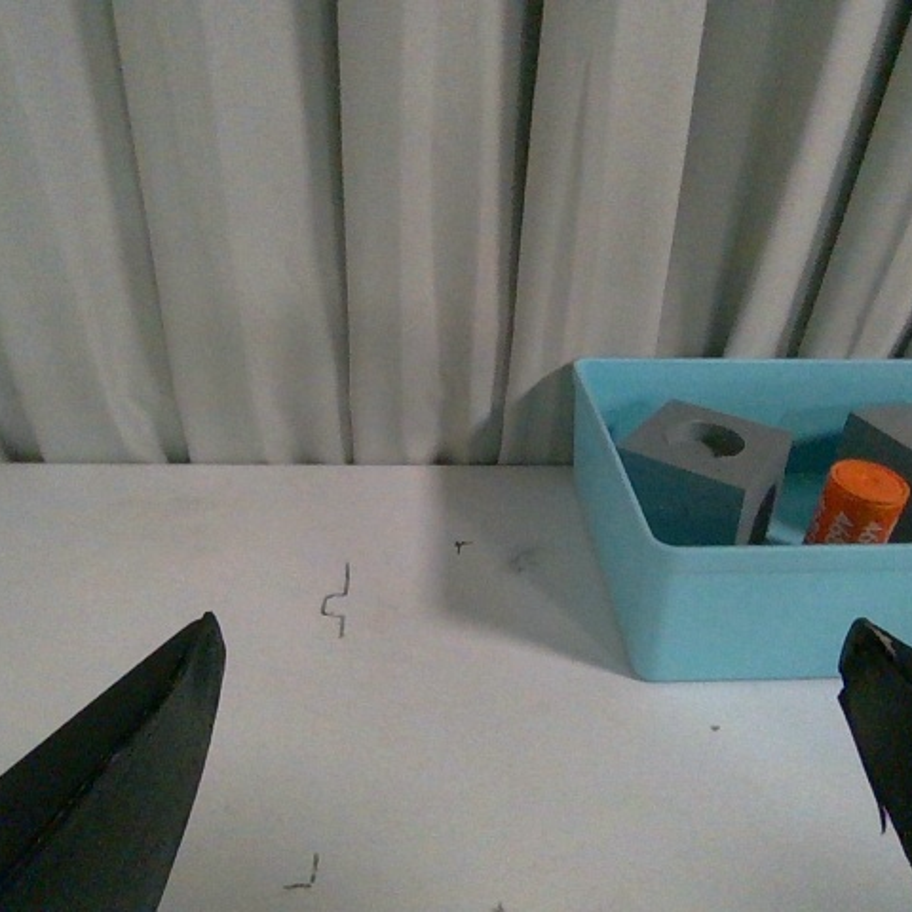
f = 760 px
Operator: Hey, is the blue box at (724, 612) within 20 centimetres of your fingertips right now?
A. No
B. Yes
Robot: A
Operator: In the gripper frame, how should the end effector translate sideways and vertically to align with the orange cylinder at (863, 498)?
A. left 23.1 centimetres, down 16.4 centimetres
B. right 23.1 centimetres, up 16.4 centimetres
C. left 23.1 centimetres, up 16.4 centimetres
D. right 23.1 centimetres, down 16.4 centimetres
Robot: D
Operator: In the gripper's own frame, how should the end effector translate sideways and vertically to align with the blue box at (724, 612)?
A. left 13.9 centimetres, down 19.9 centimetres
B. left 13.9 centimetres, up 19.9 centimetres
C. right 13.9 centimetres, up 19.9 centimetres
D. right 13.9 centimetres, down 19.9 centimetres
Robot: D
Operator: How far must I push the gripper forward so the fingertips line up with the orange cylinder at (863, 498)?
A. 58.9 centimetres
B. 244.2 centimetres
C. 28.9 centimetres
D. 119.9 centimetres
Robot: C
